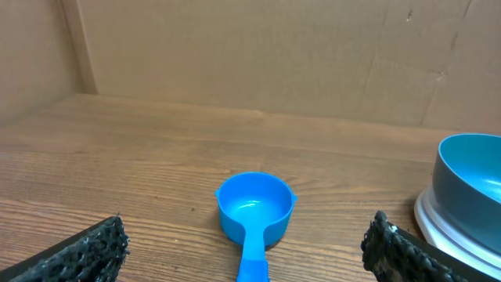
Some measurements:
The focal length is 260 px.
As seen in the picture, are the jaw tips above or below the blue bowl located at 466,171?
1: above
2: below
2: below
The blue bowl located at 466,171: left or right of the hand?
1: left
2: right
2: right
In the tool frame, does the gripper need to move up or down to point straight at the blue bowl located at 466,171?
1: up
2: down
2: down
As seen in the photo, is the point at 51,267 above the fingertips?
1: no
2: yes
1: no
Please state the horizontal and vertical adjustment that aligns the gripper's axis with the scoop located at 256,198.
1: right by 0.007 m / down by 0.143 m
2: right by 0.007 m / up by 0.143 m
1: right by 0.007 m / down by 0.143 m
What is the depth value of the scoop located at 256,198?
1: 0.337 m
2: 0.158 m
1: 0.337 m
